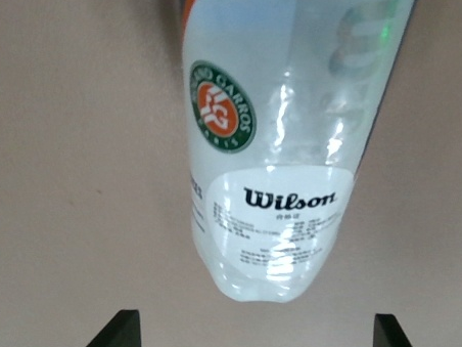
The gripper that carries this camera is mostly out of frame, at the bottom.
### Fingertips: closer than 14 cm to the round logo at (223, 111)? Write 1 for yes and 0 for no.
1

